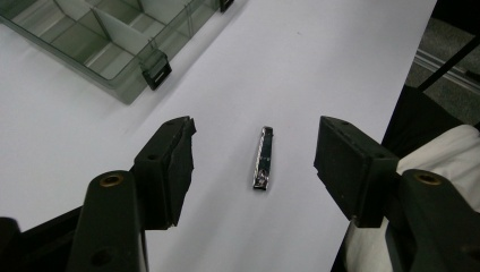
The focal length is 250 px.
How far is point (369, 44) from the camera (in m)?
0.268
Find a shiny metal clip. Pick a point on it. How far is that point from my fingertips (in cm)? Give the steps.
Where the fingertips would meet: at (262, 140), depth ≈ 11.2 cm
Shiny metal clip: at (264, 159), depth ≈ 20.3 cm
Ahead = object depth − fingertip depth = 20.3 − 11.2 = 9.1 cm
Right of the fingertips ≈ 1.0 cm
Down from the fingertips ≈ 1.7 cm
Total distance = √(ahead² + right² + down²) = √(9.1² + 1.0² + 1.7²) = 9.3 cm
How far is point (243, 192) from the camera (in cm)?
20.0
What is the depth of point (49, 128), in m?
0.208
